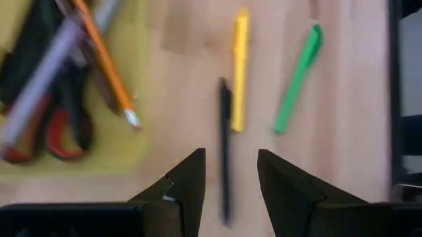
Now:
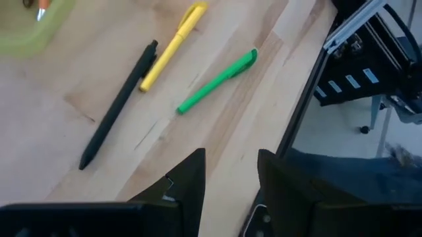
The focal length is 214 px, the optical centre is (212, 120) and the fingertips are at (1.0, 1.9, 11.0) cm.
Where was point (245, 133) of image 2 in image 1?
[347, 117]
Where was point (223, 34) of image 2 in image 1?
[277, 28]
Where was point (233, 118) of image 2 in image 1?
[329, 109]
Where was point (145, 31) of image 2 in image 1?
[209, 74]
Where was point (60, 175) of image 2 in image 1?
out of view
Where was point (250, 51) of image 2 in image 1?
[313, 28]
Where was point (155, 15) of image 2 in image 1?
[209, 51]
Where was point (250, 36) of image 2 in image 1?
[303, 12]
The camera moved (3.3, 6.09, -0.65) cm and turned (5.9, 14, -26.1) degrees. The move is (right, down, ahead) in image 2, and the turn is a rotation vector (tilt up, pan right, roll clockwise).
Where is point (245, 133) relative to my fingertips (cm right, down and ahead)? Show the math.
In image 1: (347, 117)
Lens distortion: small
Without the rotation = (347, 117) rotated by (-5.9, -14, 26.1) degrees = (270, 181)
Parallax in y = 181 - 133 = 48 px
Pixels from centre = 181 - 120 = 61 px
Depth = (focal length * move down - pixels from centre * move ahead) / parallax = (214 * 6.09 - 61 * (-0.65)) / 48 = (1303.26 - (-39.65)) / 48 = 1342.91 / 48 = 28.0 cm
Right of the camera = (x - centre x) * depth / focal length = (245 - 212) * 28.0 / 214 = 4.3 cm
Down from the camera = (y - centre y) * depth / focal length = (133 - 120) * 28.0 / 214 = 1.7 cm
Offset = (right, down, depth) - fingertips = (4.3, 1.7, 28.0) - (1.0, 1.9, 11.0) = (3.3, -0.2, 17.0) cm
If I closed now, would that point be between the fingertips? no
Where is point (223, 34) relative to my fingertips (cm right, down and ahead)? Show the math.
In image 1: (277, 28)
Lens distortion: small
Without the rotation = (277, 28) rotated by (-5.9, -14, 26.1) degrees = (249, 80)
Parallax in y = 80 - 34 = 46 px
Pixels from centre = 80 - 120 = -40 px
Depth = (focal length * move down - pixels from centre * move ahead) / parallax = (214 * 6.09 - (-40) * (-0.65)) / 46 = (1303.26 - 26) / 46 = 1277.26 / 46 = 27.8 cm
Right of the camera: about 1.3 cm
Down from the camera: about -11.3 cm
Offset = (right, down, depth) - fingertips = (1.3, -11.3, 27.8) - (1.0, 1.9, 11.0) = (0.3, -13.2, 16.8) cm
If I closed now, would that point be between the fingertips? no
